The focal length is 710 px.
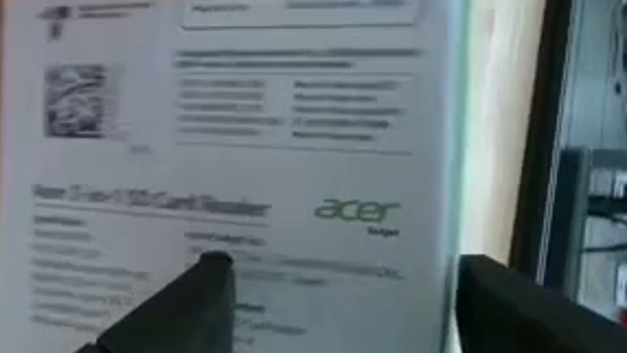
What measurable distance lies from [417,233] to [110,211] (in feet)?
0.161

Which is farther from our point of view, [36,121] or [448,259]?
[36,121]

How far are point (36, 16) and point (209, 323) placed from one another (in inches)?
2.67

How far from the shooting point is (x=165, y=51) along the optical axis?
109 millimetres

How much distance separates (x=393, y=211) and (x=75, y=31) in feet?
0.200

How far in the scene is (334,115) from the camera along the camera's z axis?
0.101m

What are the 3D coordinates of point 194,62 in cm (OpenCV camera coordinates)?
(-1.8, -1.8, 10.8)

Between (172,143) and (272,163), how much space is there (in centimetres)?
1.7

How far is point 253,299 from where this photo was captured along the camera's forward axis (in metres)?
0.102

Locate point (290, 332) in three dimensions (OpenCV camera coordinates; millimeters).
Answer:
(-3, 22, 100)

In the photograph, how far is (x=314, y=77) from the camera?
0.333 ft

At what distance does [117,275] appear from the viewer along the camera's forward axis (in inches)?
4.40

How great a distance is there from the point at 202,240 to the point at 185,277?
0.044 ft

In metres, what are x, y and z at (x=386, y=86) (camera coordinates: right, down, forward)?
(0.010, -0.012, 0.099)

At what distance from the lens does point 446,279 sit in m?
0.096

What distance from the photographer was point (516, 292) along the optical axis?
90mm

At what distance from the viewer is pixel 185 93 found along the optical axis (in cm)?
10.8

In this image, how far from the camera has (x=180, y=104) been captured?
108mm

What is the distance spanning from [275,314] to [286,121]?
0.091 ft
